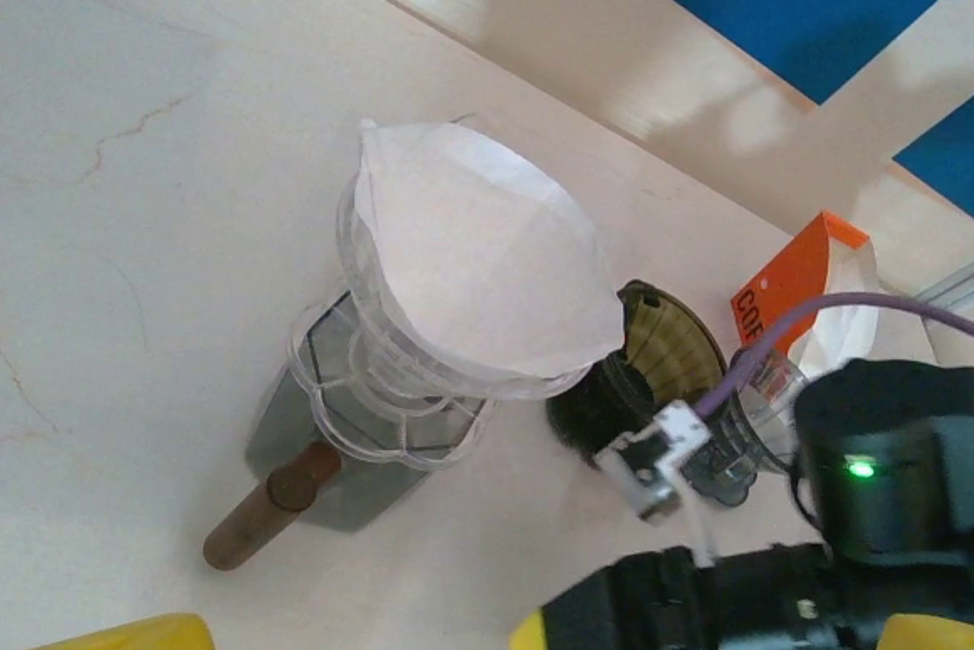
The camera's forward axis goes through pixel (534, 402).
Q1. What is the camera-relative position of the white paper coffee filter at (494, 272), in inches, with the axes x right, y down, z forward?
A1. (-0.5, -1.7, 8.6)

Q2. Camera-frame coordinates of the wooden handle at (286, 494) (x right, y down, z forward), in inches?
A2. (-3.6, 1.3, 9.4)

